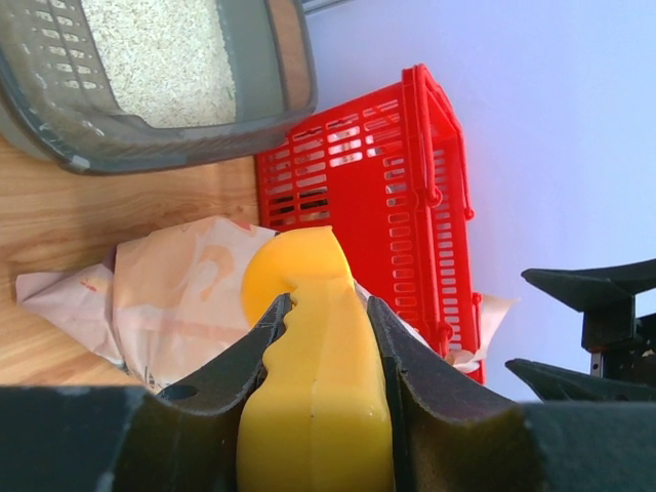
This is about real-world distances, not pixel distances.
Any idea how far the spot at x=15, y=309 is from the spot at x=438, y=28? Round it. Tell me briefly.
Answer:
29 inches or so.
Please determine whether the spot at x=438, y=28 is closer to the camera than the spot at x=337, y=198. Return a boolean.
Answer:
False
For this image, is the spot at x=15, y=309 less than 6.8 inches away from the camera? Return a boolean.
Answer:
False
